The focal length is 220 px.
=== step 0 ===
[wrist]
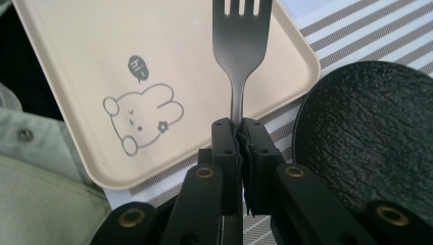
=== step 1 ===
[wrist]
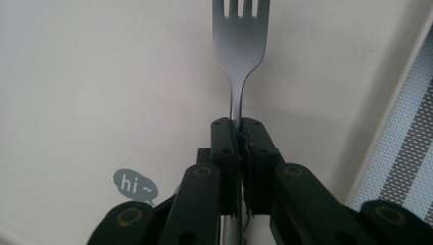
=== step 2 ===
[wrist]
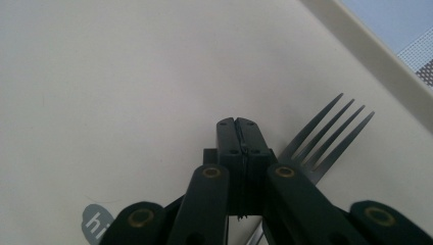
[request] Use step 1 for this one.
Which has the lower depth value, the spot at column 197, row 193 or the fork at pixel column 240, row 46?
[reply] The spot at column 197, row 193
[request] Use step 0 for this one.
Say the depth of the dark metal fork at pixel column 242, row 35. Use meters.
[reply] 0.109 m
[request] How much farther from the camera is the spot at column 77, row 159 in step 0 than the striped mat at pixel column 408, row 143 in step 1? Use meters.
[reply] 0.149 m
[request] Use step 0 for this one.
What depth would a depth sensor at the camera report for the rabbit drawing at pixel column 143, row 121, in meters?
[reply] 0.232 m
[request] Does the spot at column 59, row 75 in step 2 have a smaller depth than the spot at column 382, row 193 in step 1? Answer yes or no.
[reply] No
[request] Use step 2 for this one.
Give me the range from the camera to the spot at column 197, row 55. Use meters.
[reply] 0.138 m
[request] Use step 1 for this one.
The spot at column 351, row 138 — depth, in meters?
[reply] 0.118 m
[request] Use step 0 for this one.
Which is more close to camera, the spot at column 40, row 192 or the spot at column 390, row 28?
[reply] The spot at column 40, row 192
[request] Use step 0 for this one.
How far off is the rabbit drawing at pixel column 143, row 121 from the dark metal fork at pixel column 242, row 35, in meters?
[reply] 0.157 m
